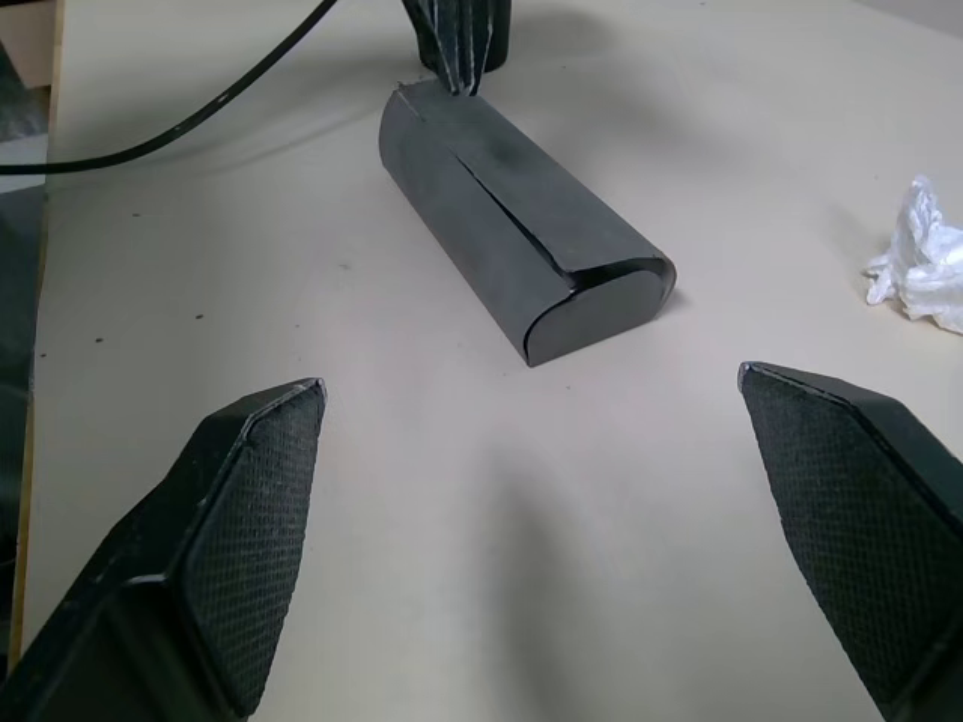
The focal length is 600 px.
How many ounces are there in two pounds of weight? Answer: 32 ounces
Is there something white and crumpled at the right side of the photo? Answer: Yes, a crumpled white item lies at the right edge.
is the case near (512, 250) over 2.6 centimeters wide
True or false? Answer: True
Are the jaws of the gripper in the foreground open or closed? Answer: The foreground gripper is open, with its jaws spread wide apart.
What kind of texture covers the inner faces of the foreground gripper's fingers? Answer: They have a fine, grid-like texture.
